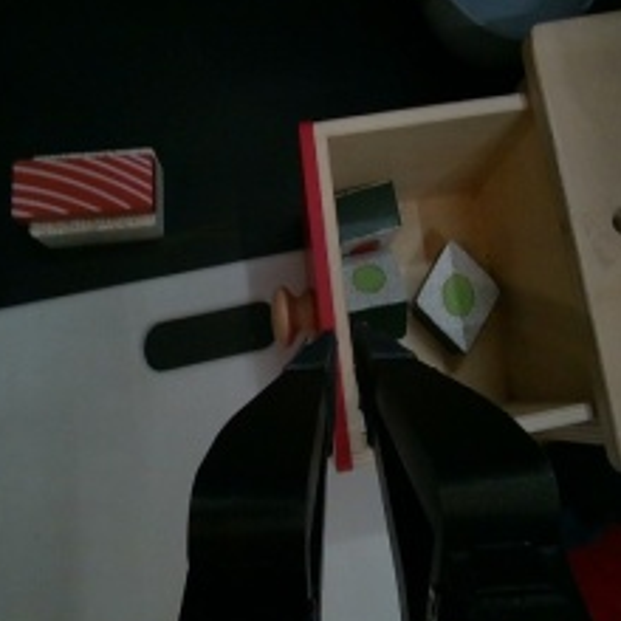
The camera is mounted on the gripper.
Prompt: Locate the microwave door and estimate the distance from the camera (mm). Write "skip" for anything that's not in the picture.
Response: skip

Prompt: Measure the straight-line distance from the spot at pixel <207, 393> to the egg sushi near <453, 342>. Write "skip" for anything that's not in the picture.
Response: skip

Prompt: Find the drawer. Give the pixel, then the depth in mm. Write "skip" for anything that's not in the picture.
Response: <597, 204>, 180 mm

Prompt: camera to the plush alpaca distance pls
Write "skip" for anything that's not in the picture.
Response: skip

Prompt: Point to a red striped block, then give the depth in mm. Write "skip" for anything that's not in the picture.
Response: <86, 187>, 240 mm

